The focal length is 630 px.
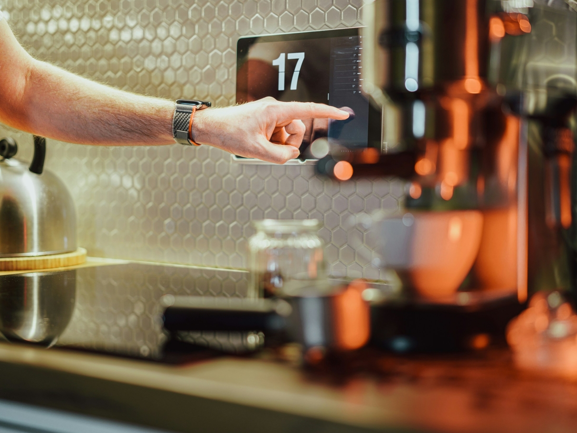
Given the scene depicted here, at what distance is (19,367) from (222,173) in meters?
0.81

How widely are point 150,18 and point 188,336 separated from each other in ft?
3.16

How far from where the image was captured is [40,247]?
1359mm

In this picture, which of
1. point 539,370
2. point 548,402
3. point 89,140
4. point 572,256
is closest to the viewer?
point 548,402

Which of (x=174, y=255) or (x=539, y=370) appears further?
(x=174, y=255)

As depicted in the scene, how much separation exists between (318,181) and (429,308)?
25.8 inches

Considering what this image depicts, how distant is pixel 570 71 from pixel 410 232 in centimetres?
30

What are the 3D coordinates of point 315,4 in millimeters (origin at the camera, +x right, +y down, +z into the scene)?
(54, -422, 1244)

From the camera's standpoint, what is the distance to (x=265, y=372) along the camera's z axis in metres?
0.57

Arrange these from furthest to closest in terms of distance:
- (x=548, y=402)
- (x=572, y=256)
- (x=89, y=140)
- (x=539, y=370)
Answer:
(x=89, y=140), (x=572, y=256), (x=539, y=370), (x=548, y=402)

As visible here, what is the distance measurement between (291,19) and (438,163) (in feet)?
2.33

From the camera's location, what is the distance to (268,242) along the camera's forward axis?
89 cm

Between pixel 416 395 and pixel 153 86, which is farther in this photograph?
pixel 153 86

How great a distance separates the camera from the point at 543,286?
722 mm

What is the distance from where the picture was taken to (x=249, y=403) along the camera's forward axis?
0.50 meters

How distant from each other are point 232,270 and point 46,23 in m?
0.81

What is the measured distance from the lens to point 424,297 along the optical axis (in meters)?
0.65

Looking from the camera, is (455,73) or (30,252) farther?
(30,252)

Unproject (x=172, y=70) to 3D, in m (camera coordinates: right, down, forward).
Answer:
(-0.26, -0.33, 1.42)

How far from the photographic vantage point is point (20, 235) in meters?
1.33

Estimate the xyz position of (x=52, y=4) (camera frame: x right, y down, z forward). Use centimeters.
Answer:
(-59, -53, 157)

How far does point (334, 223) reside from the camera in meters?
1.24

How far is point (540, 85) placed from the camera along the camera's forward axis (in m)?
0.70
